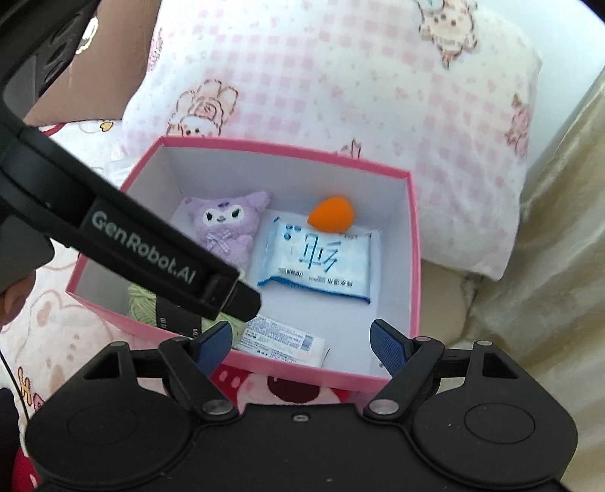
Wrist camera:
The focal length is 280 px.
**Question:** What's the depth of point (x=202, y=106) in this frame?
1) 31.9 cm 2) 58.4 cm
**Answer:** 1

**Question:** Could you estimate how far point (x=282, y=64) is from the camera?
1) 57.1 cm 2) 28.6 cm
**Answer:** 2

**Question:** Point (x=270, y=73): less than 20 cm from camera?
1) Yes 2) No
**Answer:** 2

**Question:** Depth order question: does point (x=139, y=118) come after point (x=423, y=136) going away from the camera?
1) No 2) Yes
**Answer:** 2

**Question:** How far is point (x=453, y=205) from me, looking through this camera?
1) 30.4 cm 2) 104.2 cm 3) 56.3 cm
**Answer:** 1

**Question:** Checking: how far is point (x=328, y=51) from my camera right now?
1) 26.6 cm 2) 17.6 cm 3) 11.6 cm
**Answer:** 1

